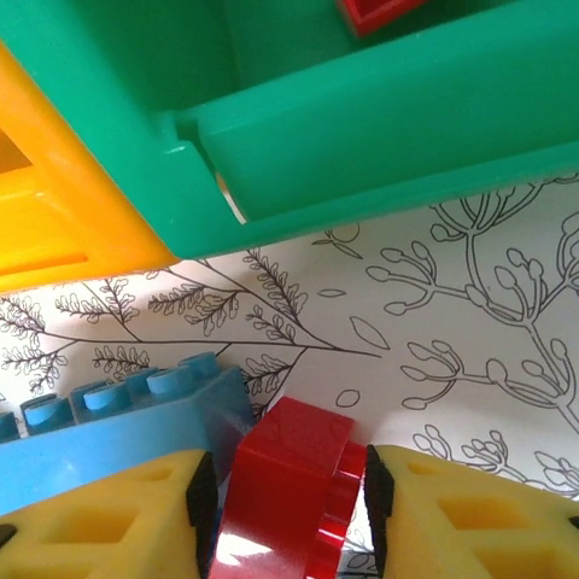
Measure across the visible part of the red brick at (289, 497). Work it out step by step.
Physical size: about 2.5 cm
Edge pixels: (229, 482), (351, 514)
Apparent size = sqrt((351 - 229)^2 + (514 - 482)^2) = 126 px
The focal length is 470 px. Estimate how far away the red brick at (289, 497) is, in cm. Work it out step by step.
Distance = focal length * physical size / apparent size = 470 * 2.5 / 126 = 9.3 cm
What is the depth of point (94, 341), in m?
0.14
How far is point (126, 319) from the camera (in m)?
0.13
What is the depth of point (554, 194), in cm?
10.0
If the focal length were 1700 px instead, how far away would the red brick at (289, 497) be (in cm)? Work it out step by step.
Distance = focal length * physical size / apparent size = 1700 * 2.5 / 126 = 33.7 cm
